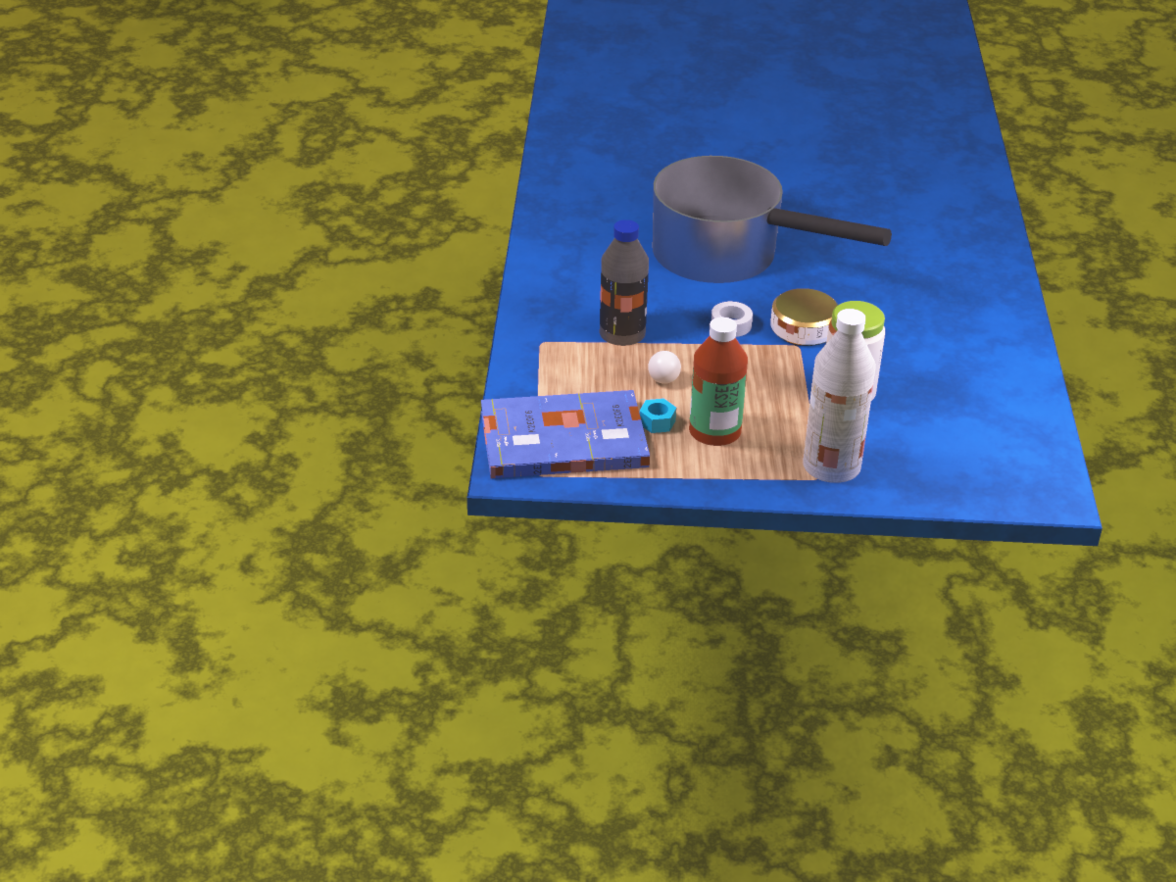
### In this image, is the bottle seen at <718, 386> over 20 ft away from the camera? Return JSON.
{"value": false}

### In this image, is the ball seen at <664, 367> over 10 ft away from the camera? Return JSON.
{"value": false}

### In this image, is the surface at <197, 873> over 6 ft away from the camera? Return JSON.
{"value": true}

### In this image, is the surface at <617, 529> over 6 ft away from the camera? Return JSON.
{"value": true}

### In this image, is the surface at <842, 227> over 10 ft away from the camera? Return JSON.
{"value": false}

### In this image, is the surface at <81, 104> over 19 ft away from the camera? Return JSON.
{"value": false}

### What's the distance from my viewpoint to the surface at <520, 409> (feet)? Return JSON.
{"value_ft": 7.0}

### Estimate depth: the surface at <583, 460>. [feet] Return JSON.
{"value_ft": 6.8}

